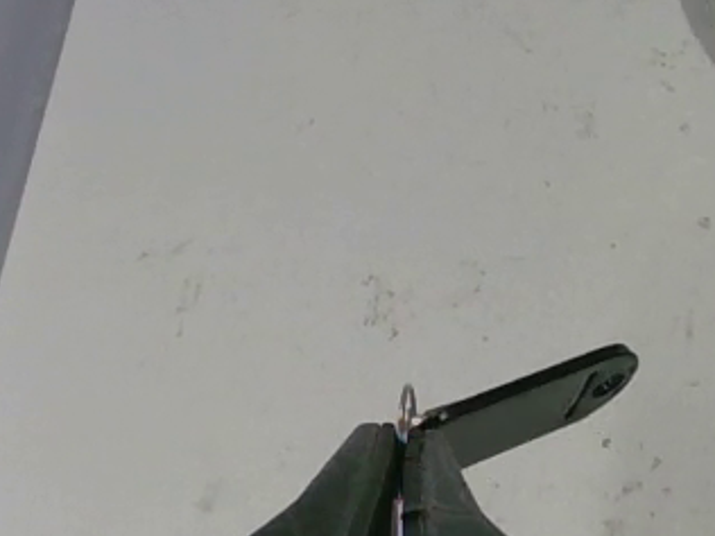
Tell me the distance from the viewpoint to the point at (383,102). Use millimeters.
513

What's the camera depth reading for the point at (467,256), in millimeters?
447

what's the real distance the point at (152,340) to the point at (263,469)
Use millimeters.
128

